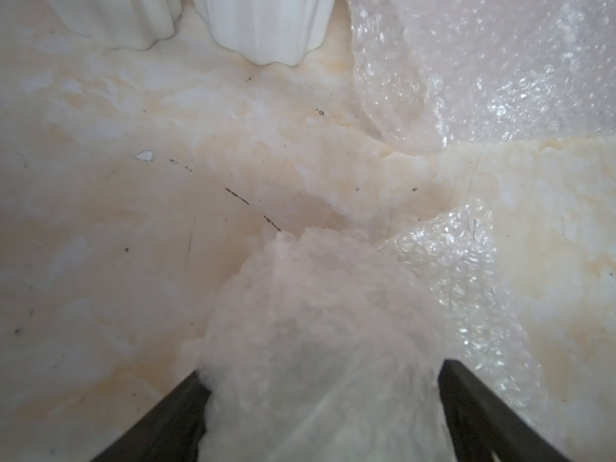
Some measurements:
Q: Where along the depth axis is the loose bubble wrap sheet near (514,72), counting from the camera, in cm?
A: Somewhere near 14.2 centimetres.
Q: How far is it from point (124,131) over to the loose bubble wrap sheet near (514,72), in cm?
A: It comes to 21.6 centimetres.
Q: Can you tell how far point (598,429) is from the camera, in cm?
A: 15.5 centimetres from the camera.
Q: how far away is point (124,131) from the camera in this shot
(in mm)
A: About 135 millimetres from the camera.
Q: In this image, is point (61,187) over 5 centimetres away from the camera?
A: Yes.
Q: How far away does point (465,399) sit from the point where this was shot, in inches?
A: The camera is 2.9 inches from point (465,399).
